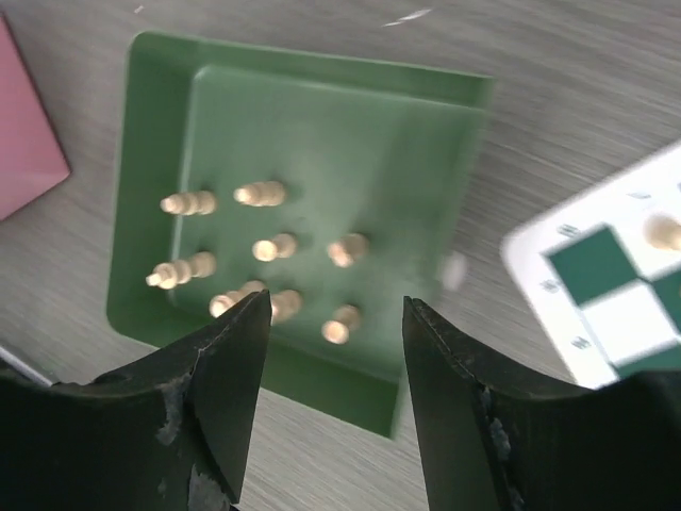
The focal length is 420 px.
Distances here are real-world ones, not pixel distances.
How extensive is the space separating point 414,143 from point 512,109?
56 mm

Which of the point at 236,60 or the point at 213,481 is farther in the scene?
the point at 236,60

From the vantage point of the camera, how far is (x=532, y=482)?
56mm

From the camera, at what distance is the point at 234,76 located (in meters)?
0.27

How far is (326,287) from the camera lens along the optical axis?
0.28 metres

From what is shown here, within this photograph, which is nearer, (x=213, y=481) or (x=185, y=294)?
(x=213, y=481)

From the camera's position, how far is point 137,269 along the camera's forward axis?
10.97 inches

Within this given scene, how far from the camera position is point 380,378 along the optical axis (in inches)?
10.74

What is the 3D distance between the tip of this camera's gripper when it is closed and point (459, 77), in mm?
118

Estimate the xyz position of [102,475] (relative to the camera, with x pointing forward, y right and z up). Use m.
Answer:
(0.053, -0.031, -0.028)

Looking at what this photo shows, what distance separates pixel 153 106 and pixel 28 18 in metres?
0.16

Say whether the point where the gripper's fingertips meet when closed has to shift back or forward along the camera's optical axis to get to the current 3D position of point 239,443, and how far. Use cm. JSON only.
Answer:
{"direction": "back", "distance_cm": 4.0}

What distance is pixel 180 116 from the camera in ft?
0.92

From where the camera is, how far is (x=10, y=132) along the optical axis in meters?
0.29

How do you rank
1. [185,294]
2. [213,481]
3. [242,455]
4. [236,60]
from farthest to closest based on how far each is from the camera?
[185,294]
[236,60]
[242,455]
[213,481]

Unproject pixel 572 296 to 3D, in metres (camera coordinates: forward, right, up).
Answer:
(0.234, 0.130, -0.023)

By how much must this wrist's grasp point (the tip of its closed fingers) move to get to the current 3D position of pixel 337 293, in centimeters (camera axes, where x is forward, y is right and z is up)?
(12.6, 0.0, -0.7)

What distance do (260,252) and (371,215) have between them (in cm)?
7.3

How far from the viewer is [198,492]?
8.1 centimetres

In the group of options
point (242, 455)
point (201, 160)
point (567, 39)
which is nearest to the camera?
point (242, 455)

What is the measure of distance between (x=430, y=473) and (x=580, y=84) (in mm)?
212

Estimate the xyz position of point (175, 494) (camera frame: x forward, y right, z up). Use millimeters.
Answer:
(73, -30, -43)

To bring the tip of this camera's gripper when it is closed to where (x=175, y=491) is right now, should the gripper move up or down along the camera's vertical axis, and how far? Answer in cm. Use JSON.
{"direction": "down", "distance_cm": 2.4}

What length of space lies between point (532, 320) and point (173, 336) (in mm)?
226

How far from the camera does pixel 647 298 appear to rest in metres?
0.22

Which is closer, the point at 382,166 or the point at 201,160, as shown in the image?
the point at 382,166

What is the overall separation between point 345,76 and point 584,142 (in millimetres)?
135
